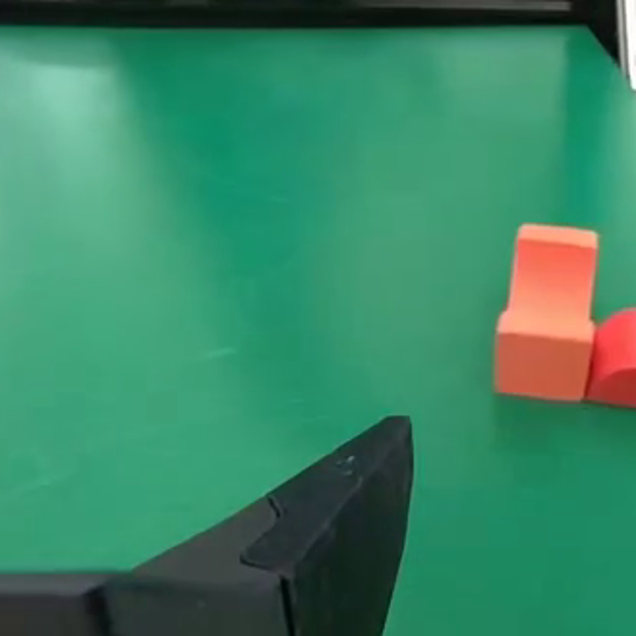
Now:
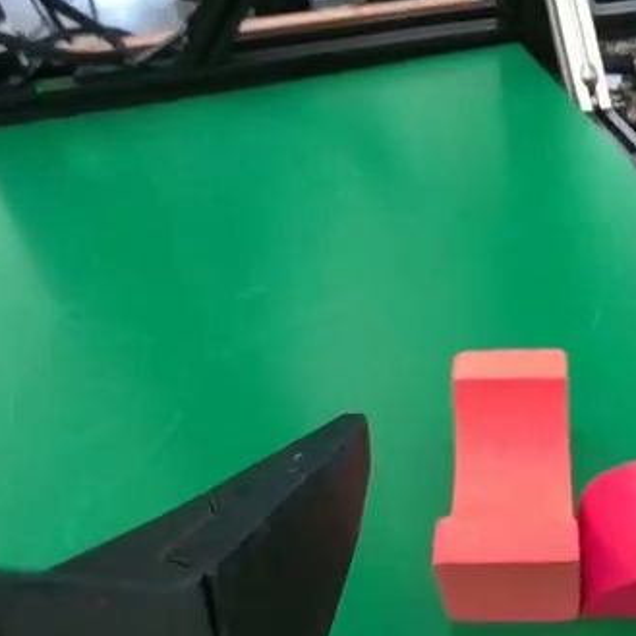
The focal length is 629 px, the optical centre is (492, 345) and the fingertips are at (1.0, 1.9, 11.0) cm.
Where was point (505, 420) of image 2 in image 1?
[550, 264]
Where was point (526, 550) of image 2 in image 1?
[558, 331]
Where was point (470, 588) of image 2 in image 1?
[516, 359]
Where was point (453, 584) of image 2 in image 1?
[505, 353]
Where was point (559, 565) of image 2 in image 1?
[578, 345]
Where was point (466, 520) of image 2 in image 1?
[519, 311]
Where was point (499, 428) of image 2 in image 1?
[546, 268]
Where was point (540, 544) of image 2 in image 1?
[567, 330]
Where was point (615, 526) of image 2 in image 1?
[616, 343]
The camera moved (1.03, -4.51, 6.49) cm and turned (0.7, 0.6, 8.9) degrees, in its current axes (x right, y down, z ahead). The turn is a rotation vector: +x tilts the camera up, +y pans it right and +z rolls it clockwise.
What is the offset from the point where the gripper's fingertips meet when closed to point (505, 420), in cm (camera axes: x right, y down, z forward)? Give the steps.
Match in image 1: (550, 264)
Lens distortion: small
Without the rotation = (550, 264) rotated by (-0.7, -0.6, -8.9) degrees = (531, 264)
Disparity in y = 264 - 420 = -156 px
Pixels from centre = 264 - 345 = -81 px
Depth = (focal length * move down - pixels from centre * move ahead) / disparity = (629 * (-4.51) - (-81) * 6.49) / (-156) = (-2836.79 - (-525.69)) / (-156) = -2311.1 / (-156) = 14.8 cm
Right of the camera = (x - centre x) * depth / focal length = (505 - 492) * 14.8 / 629 = 0.3 cm
Down from the camera = (y - centre y) * depth / focal length = (420 - 345) * 14.8 / 629 = 1.8 cm
Offset = (right, down, depth) - fingertips = (0.3, 1.8, 14.8) - (1.0, 1.9, 11.0) = (-0.7, -0.1, 3.8) cm
If I closed now, would that point be between the fingertips? no
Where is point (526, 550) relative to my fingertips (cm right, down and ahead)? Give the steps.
Match in image 1: (558, 331)
Lens distortion: small
Without the rotation = (558, 331) rotated by (-0.7, -0.6, -8.9) degrees = (549, 329)
Disparity in y = 329 - 550 = -221 px
Pixels from centre = 329 - 345 = -16 px
Depth = (focal length * move down - pixels from centre * move ahead) / disparity = (629 * (-4.51) - (-16) * 6.49) / (-221) = (-2836.79 - (-103.84)) / (-221) = -2732.95 / (-221) = 12.4 cm
Right of the camera = (x - centre x) * depth / focal length = (526 - 492) * 12.4 / 629 = 0.7 cm
Down from the camera = (y - centre y) * depth / focal length = (550 - 345) * 12.4 / 629 = 4.0 cm
Offset = (right, down, depth) - fingertips = (0.7, 4.0, 12.4) - (1.0, 1.9, 11.0) = (-0.3, 2.1, 1.4) cm
If I closed now, would that point be between the fingertips? no
